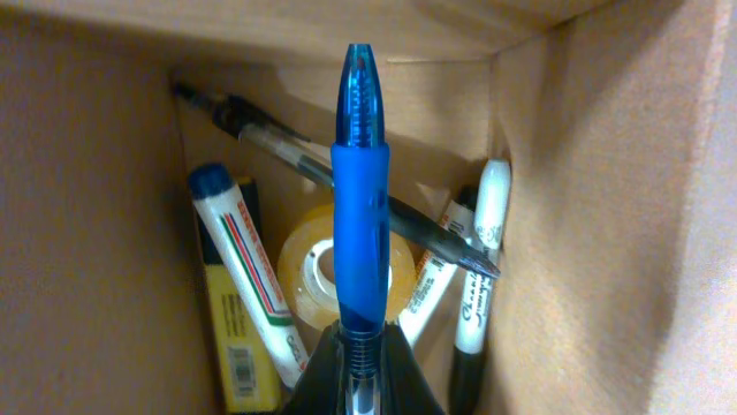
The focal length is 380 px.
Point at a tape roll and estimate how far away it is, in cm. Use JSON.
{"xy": [305, 257], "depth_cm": 15.4}
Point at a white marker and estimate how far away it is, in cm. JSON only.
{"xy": [215, 191], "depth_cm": 12.9}
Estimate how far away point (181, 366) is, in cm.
14.9
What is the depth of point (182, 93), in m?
0.153
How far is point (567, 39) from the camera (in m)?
0.102
